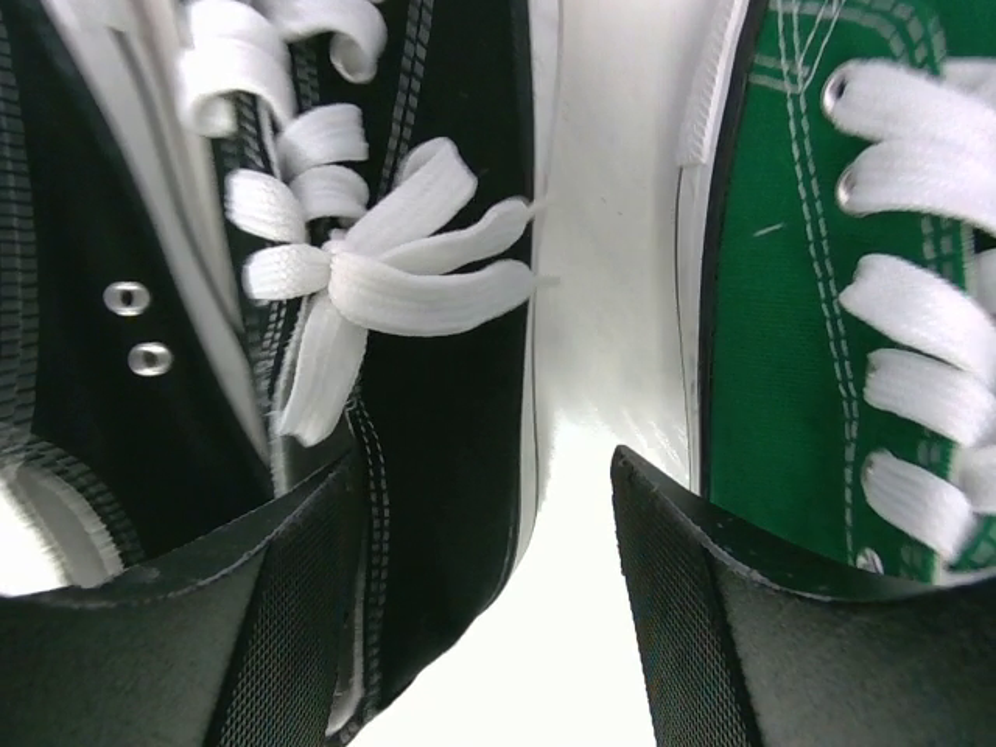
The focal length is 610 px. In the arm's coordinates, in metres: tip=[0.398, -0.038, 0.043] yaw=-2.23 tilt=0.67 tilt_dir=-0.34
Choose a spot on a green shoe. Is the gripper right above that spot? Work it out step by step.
Green shoe: at (778, 344)
Where the gripper would land: (505, 433)
Error right in the picture ≈ 0.063 m
Error up in the picture ≈ 0.032 m
Picture right, in the arm's axes = (cos(yaw), sin(yaw)) = (cos(-2.23), sin(-2.23)) = (-0.612, -0.790)
Picture up, in the arm's axes = (-sin(yaw), cos(yaw)) = (0.790, -0.612)
Move = error right · picture right + error up · picture up = 0.063 · (-0.612, -0.790) + 0.032 · (0.790, -0.612) = (-0.013, -0.069) m
Goal = tip + move = (0.398, -0.038) + (-0.013, -0.069) = (0.385, -0.107) m
Length of the move = √((-0.013)² + (-0.069)²) = 0.070 m
Lined up (within 0.02 m)? 0.070 ≥ 0.02, so no
